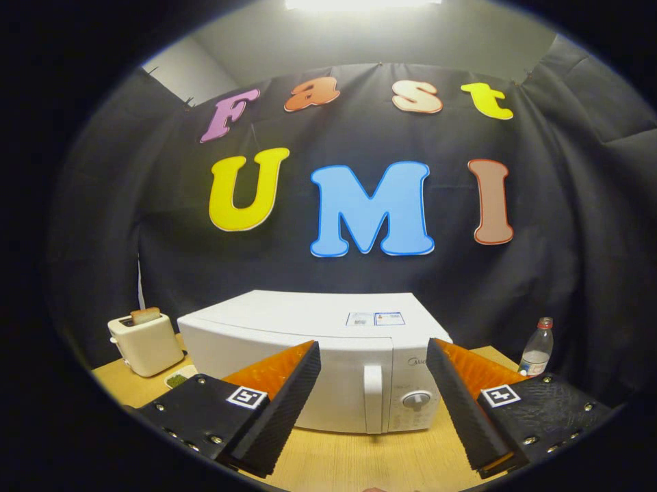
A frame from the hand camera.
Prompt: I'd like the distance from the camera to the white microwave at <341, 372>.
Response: Close to 8.4 in.

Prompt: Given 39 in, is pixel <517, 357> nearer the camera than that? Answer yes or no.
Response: Yes.

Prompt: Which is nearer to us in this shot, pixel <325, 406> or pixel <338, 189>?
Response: The closer one is pixel <325, 406>.

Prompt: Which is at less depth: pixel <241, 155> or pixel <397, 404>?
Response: That would be pixel <397, 404>.

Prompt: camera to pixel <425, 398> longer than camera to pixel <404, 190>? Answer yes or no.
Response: No.

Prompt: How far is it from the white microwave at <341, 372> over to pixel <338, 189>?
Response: Best guess: 21.2 in.

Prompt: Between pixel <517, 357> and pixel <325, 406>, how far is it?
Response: That's roughly 26.4 in.

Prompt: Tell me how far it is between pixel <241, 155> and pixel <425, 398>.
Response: It's about 35.7 in.

